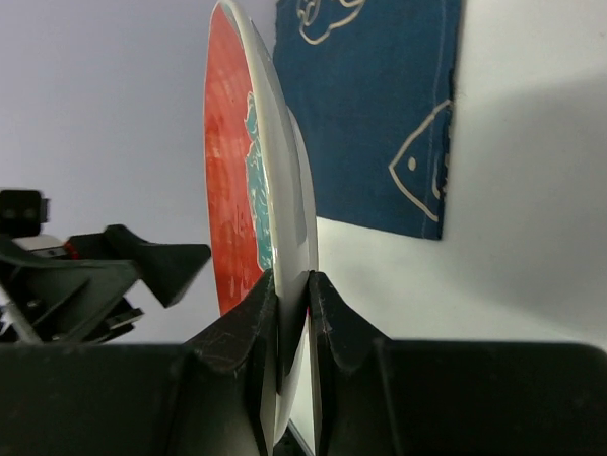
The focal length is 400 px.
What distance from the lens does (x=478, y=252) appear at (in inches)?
11.70

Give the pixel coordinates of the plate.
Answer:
(239, 183)

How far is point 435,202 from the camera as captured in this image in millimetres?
337

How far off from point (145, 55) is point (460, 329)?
0.67 metres

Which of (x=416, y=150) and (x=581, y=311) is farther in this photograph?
(x=416, y=150)

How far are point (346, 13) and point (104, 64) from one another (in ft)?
1.42

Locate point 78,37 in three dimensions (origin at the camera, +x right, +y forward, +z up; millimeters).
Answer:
(-373, 642, 317)

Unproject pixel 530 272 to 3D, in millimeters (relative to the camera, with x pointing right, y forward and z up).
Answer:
(146, 259, -29)

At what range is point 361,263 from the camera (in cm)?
43.9

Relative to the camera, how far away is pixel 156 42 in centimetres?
69.1

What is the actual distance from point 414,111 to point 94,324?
1.024 feet

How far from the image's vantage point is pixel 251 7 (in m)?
0.75

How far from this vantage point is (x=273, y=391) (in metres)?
0.11

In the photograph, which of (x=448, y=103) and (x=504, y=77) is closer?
(x=504, y=77)

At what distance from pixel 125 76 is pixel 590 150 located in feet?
2.26

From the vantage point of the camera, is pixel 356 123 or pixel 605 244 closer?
pixel 605 244

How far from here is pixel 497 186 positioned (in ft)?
0.93

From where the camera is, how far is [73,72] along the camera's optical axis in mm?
647
